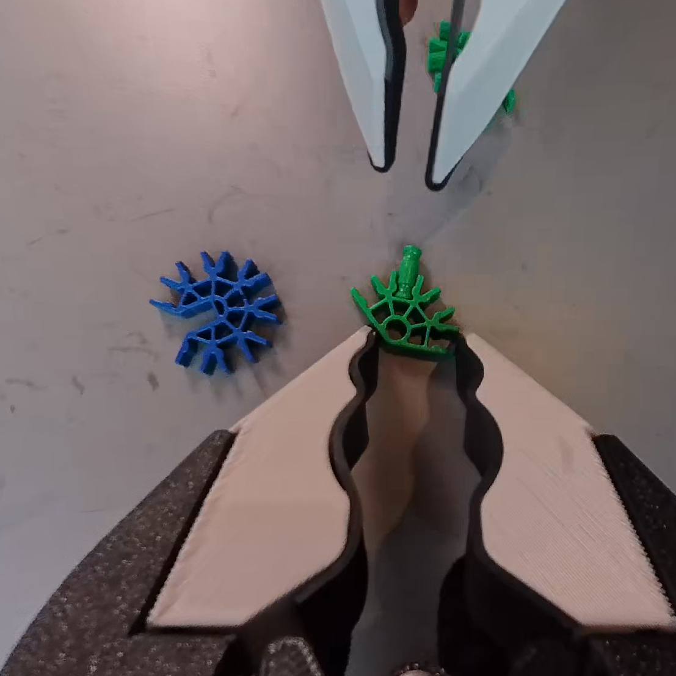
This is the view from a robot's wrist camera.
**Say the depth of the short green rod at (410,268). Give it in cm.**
15.3 centimetres.

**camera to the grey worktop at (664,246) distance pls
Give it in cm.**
15.1 centimetres.

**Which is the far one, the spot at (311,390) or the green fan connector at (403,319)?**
The green fan connector at (403,319).

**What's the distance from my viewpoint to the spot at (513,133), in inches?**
6.6 inches.

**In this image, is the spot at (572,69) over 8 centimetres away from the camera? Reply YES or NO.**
YES.

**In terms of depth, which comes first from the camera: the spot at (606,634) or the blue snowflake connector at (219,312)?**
The spot at (606,634).

